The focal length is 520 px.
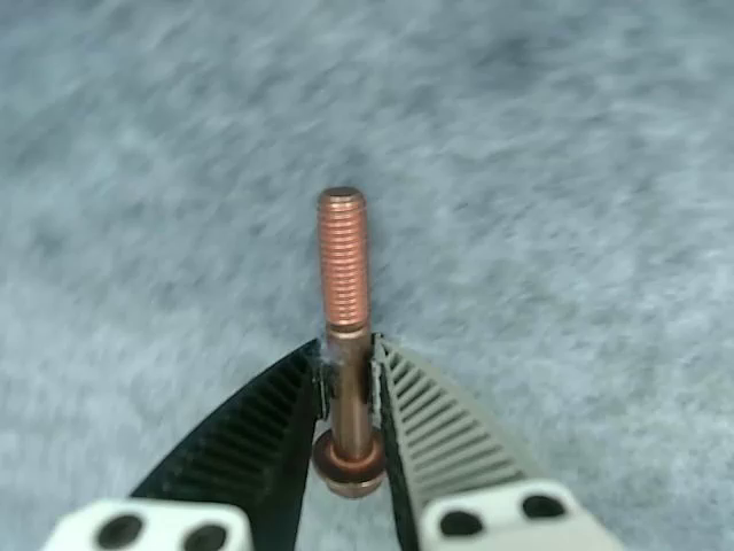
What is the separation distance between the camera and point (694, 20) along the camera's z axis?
8.7cm

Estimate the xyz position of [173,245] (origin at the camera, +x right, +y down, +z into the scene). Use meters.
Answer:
(-0.046, -0.007, 0.123)

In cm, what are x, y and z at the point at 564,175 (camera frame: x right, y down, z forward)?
(3.9, -2.0, 10.2)

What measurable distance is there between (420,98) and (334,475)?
9.0 centimetres

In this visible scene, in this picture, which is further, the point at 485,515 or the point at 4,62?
the point at 4,62

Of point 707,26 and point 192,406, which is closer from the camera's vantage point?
point 707,26

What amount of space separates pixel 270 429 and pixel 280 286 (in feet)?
0.125

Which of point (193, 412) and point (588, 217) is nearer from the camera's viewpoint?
point (588, 217)

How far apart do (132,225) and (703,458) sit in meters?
0.154

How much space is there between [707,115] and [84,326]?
0.151m

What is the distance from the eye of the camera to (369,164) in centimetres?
10.7

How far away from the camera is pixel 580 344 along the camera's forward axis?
121 mm

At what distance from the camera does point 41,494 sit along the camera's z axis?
182 mm

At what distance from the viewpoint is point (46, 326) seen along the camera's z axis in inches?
5.57

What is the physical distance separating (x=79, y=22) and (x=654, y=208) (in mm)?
118

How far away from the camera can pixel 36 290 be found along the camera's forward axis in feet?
0.444

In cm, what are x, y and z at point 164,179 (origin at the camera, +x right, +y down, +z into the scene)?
(-4.4, -2.1, 11.5)

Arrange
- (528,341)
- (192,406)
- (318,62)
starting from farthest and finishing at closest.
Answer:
(192,406), (528,341), (318,62)

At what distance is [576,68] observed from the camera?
93mm

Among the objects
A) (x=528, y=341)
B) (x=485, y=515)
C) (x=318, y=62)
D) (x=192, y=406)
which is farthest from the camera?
(x=192, y=406)

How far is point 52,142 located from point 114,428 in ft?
0.291

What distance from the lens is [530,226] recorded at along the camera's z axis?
10.9cm

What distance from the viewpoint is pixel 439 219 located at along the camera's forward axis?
0.363 feet
